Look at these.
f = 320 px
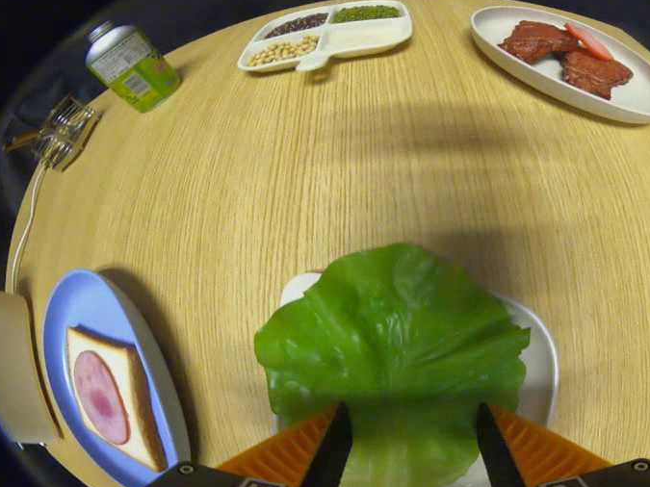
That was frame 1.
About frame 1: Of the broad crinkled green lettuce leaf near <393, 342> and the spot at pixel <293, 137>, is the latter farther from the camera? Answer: yes
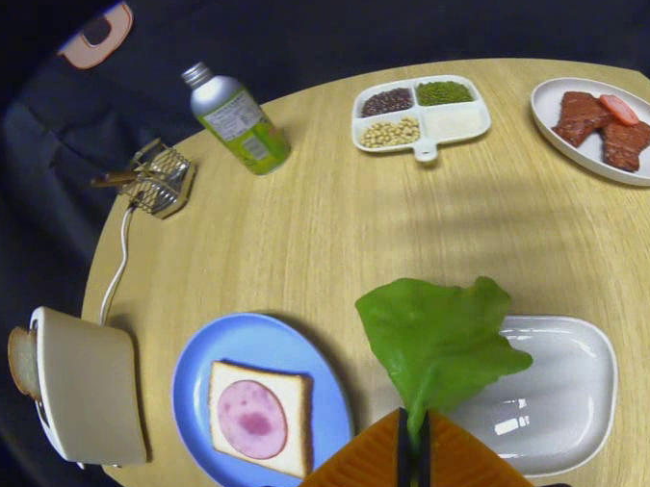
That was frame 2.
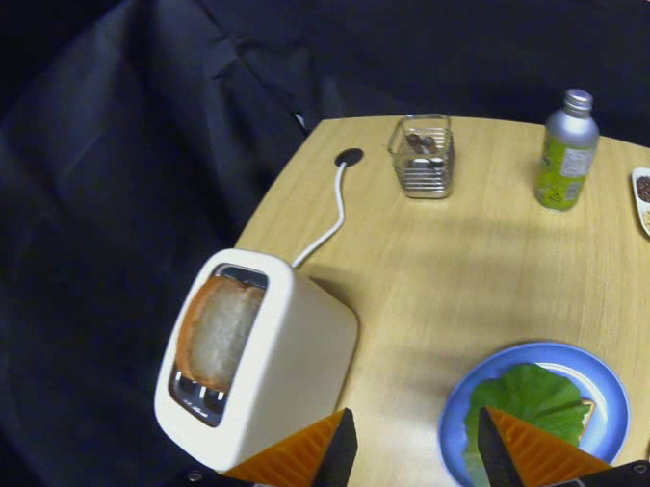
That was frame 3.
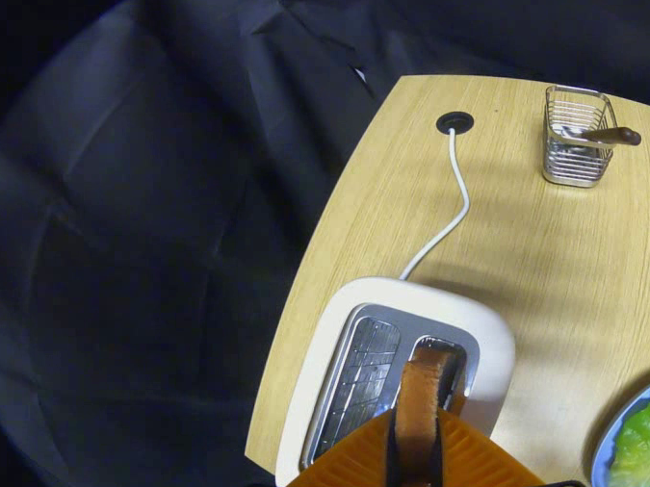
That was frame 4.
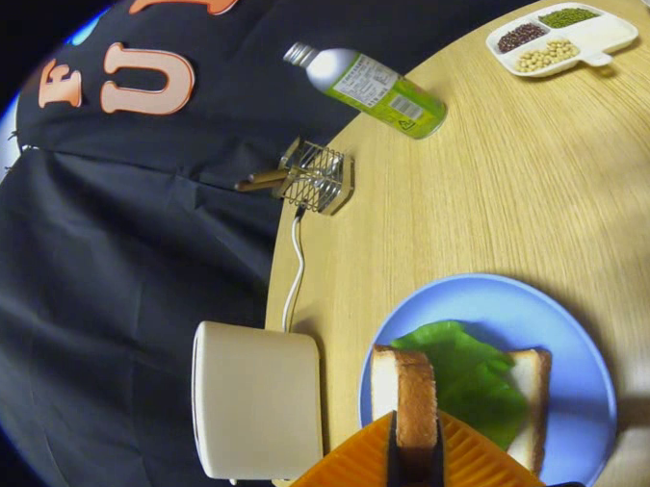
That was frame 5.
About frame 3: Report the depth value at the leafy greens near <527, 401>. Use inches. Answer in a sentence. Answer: The leafy greens near <527, 401> sit 8.9 in from the camera.
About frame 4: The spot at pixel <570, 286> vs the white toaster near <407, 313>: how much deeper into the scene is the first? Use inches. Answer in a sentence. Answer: How much farther the spot at pixel <570, 286> is than the white toaster near <407, 313> from the camera: 2.9 in.
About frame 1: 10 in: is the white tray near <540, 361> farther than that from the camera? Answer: no
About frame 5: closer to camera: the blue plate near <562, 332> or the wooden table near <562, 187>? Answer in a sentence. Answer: Of the blue plate near <562, 332> and the wooden table near <562, 187>, the camera is closer to the blue plate.
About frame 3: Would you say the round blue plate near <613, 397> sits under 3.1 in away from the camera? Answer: no
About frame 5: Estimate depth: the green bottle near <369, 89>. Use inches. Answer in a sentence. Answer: The image puts the green bottle near <369, 89> at a depth of 11.4 in.
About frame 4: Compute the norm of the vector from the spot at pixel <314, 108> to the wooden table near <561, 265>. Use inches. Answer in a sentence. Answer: The straight-line distance between the spot at pixel <314, 108> and the wooden table near <561, 265> is 29.1 in.
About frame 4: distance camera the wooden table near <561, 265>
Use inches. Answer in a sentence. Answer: The depth of the wooden table near <561, 265> is 10.6 in.
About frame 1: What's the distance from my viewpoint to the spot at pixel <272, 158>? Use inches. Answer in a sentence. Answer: The estimated depth of the spot at pixel <272, 158> from the camera is 8.3 in.
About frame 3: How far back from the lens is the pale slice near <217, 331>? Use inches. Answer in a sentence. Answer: In camera coordinates, the pale slice near <217, 331> has a depth of 10.4 in.
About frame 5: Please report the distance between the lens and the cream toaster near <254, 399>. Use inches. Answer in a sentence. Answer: Seen from the camera, the cream toaster near <254, 399> lies at a depth of 12.2 in.
